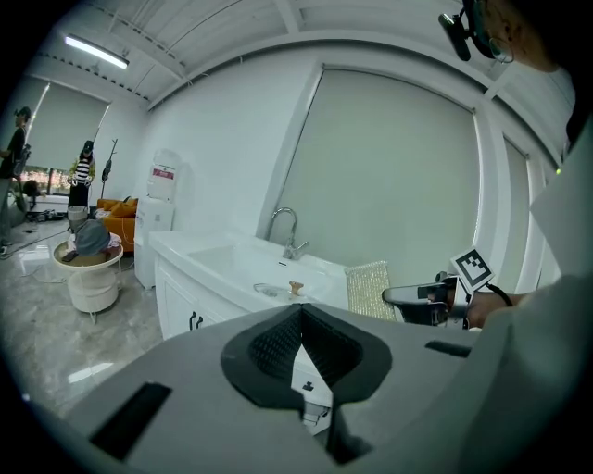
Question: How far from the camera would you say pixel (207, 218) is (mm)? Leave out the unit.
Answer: 1007

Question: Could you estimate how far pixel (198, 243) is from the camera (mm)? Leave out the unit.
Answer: 580

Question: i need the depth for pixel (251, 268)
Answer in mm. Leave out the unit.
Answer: 735

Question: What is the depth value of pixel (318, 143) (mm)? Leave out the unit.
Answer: 924

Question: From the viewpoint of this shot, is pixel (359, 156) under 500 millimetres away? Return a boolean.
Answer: False

